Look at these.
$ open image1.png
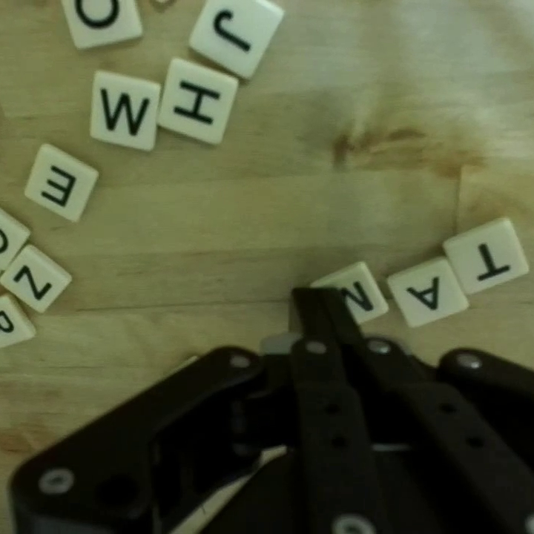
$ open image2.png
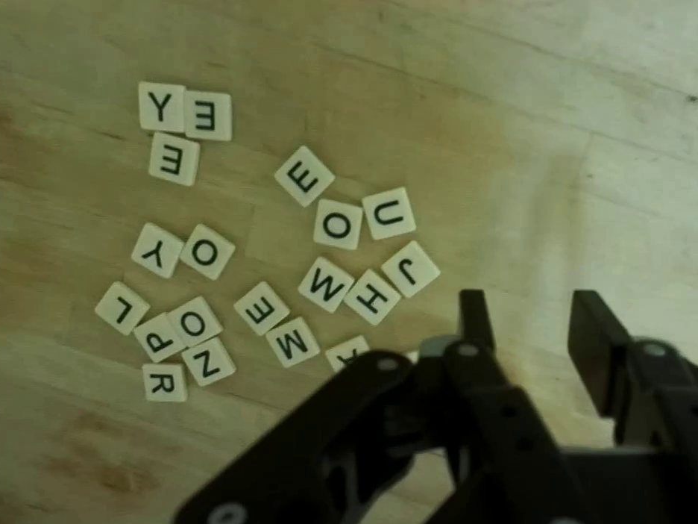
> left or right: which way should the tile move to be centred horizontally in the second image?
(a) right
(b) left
(a) right
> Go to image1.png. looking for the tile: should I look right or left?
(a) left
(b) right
(b) right
